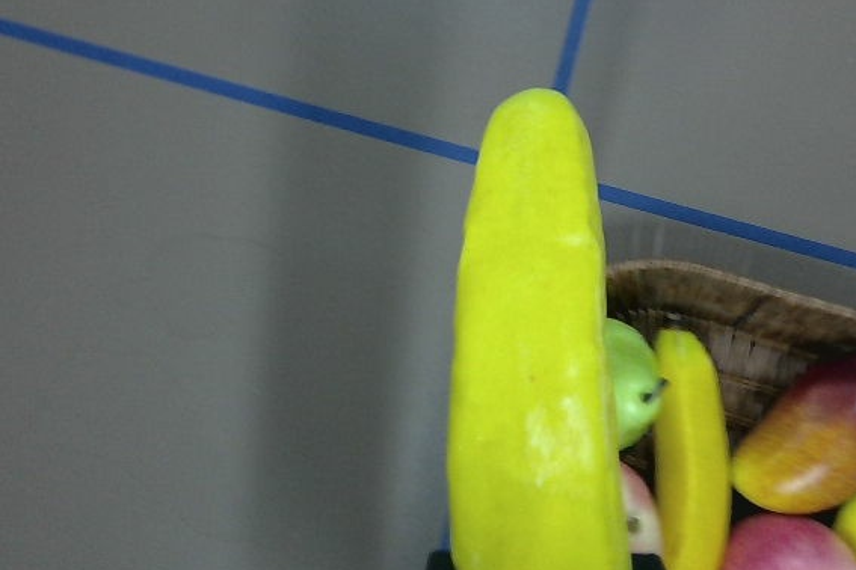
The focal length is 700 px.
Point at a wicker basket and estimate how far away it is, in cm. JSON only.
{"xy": [763, 334], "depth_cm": 43.1}
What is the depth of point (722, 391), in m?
0.438
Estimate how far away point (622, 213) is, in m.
0.453
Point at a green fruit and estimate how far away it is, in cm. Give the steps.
Position in the image: (636, 380)
Edges: (629, 326), (644, 432)
Apparent size = √((644 - 629)² + (432 - 326)²) = 107 px
Real size ≈ 5.9 cm
Distance = focal length × real size / apparent size = 700 × 5.9 / 107 = 38.6 cm
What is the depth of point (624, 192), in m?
0.452
